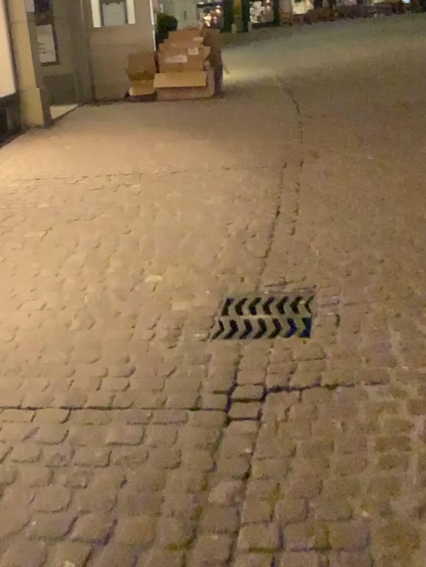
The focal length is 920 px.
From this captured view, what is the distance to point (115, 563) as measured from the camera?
216cm

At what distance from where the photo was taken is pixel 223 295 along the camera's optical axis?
12.3ft

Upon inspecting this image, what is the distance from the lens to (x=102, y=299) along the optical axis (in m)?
3.79

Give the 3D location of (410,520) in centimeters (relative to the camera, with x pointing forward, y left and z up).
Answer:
(218, -46, -55)

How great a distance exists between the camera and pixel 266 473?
247 cm

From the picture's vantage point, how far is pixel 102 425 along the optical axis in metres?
2.78

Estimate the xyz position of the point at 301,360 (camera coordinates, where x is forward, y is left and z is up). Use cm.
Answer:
(310, -29, -26)

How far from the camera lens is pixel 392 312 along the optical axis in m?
3.38

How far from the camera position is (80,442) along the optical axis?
269 cm

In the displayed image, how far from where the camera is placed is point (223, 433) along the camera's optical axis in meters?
2.69

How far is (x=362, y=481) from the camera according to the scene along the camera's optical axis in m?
2.37
